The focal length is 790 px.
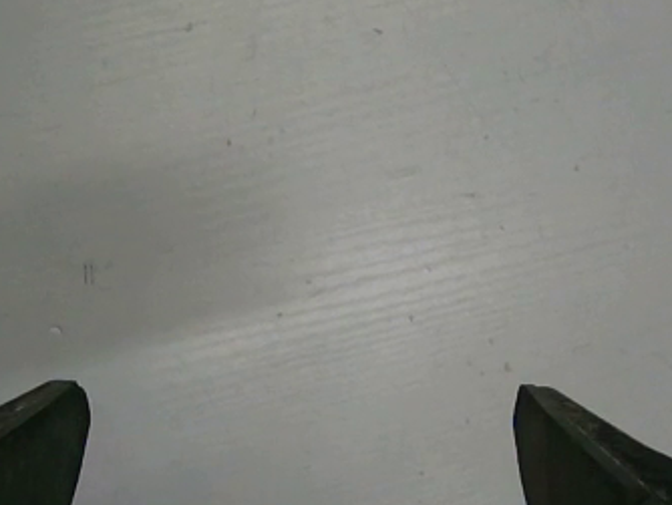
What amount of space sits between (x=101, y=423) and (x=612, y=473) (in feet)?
0.609

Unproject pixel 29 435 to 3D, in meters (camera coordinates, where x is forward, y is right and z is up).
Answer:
(0.122, -0.048, -0.029)

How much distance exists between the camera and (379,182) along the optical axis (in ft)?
0.837

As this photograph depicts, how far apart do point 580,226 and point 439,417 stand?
0.270 ft

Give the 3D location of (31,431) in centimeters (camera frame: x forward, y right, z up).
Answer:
(12.3, -4.8, -2.8)

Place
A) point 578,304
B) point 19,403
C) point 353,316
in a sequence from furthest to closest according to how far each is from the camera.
point 578,304 > point 353,316 > point 19,403

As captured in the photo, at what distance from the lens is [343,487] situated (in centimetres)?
26.9

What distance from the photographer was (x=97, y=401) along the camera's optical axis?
244 millimetres

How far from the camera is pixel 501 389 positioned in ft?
0.911

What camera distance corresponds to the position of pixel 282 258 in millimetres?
251

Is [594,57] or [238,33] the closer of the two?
[238,33]

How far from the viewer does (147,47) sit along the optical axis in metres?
0.232

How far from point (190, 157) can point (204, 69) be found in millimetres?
26

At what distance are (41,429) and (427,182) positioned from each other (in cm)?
16.2

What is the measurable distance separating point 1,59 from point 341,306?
0.124 m

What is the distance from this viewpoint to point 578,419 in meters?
0.120

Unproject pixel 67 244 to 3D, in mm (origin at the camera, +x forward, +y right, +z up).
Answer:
(234, -80, 2)

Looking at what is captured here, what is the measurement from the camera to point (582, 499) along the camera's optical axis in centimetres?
10.9

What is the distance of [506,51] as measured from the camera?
259 mm

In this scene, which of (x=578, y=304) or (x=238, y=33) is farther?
(x=578, y=304)

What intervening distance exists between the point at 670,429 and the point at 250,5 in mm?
217

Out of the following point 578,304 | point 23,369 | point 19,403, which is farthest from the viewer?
point 578,304
